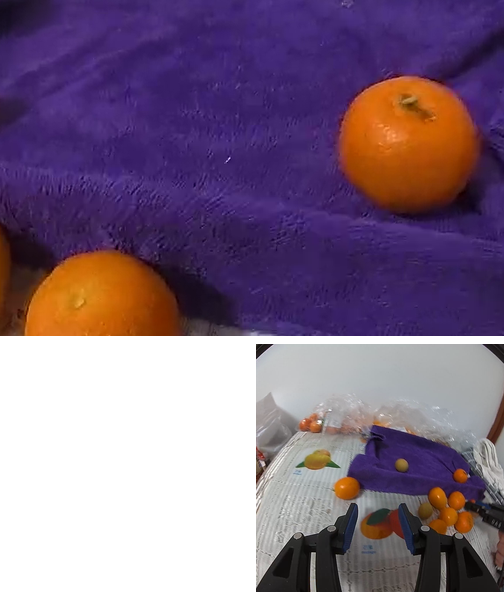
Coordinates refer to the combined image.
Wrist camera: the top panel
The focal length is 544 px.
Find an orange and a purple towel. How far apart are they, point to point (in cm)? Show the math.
Orange: pixel (408, 144), depth: about 14.2 cm
Purple towel: pixel (250, 140), depth: about 19.2 cm
Offset across the image: about 4.5 cm
Depth offset = 19.2 - 14.2 = 5.0 cm
Straight-line distance = sqrt(offset across the image^2 + depth offset^2) = sqrt(4.5^2 + 5.0^2) = 6.7 cm
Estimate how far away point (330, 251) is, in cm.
12.2
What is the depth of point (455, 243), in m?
0.115
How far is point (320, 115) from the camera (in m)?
0.197
